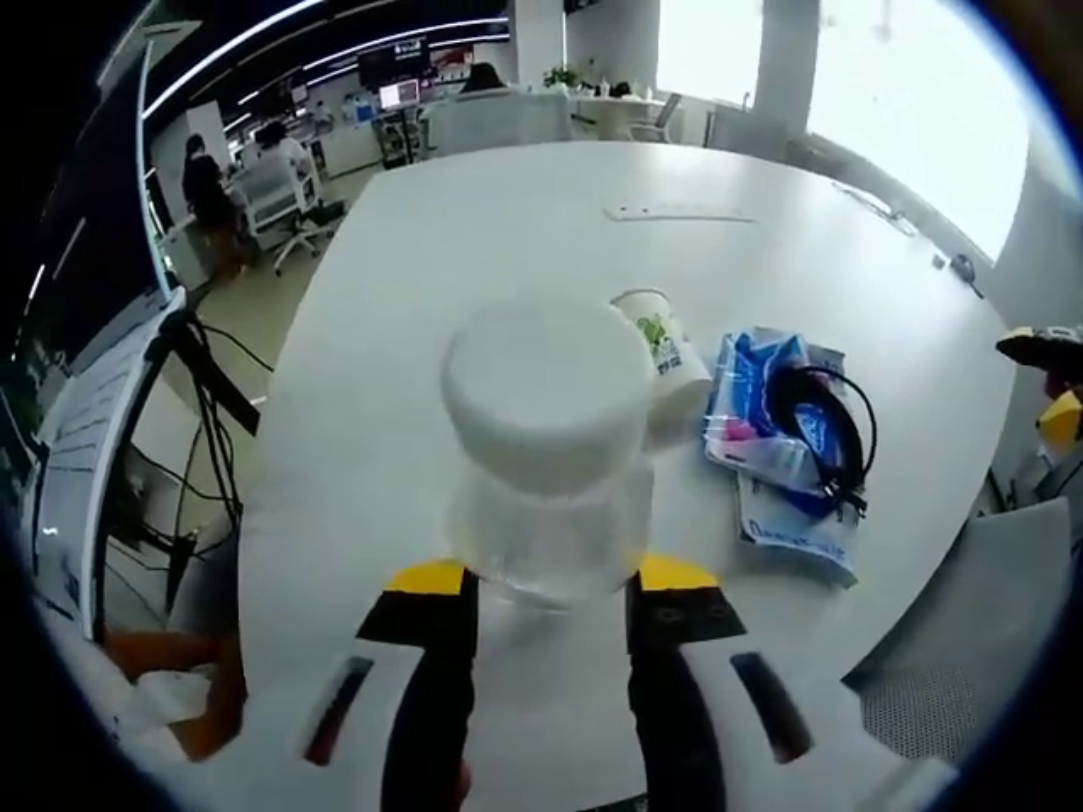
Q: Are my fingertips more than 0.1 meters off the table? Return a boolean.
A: False
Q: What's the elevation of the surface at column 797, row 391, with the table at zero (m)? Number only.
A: 0.023
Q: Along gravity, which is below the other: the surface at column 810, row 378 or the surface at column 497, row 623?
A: surface at column 497, row 623
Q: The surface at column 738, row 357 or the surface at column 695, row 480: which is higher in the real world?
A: surface at column 738, row 357
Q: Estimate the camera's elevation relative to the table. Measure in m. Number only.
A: 0.208
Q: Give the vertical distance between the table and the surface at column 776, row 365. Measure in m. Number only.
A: 0.029
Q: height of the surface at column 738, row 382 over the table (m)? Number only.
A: 0.023
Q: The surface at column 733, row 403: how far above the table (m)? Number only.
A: 0.022
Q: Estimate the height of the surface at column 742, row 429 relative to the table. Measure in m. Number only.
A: 0.024
